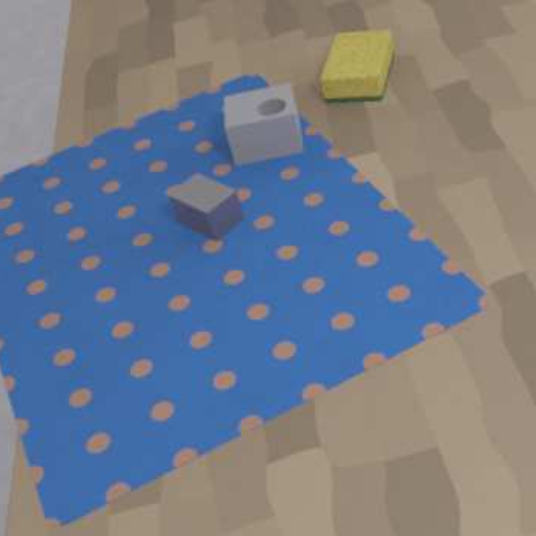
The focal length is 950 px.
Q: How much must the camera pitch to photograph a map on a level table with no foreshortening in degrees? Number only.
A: 49
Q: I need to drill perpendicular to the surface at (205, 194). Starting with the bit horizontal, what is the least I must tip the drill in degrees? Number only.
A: 90
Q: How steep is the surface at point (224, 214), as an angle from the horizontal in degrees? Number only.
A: 90
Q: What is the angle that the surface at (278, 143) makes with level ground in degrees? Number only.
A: 90
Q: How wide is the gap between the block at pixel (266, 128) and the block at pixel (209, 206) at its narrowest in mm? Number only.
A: 65
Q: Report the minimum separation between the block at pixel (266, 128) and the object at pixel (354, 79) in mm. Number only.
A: 42
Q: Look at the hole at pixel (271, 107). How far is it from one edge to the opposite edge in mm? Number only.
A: 33
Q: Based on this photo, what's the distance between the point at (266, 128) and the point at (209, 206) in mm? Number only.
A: 134
